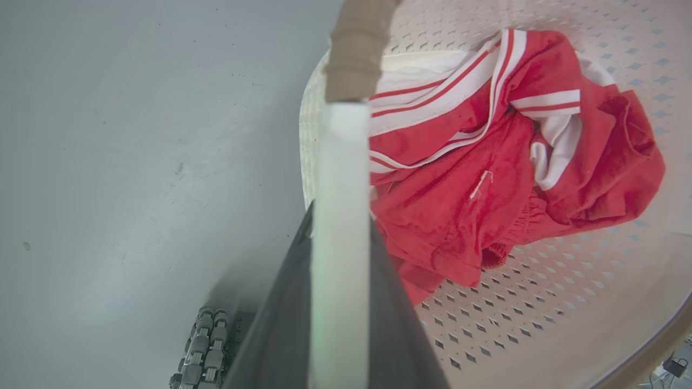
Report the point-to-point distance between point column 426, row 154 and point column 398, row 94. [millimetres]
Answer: ~56 mm
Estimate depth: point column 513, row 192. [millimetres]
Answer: ~215 mm
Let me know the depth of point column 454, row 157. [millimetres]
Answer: ~221 mm
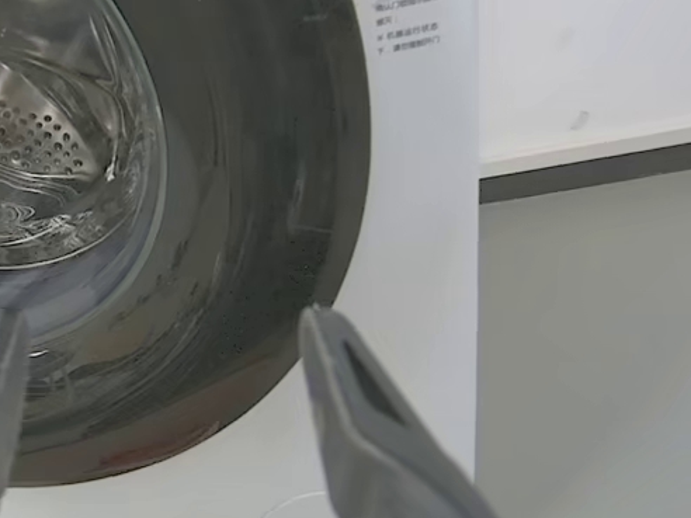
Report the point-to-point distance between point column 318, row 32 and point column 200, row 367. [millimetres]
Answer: ~210 mm
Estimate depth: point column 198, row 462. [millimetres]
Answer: ~537 mm
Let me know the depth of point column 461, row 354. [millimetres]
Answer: ~502 mm
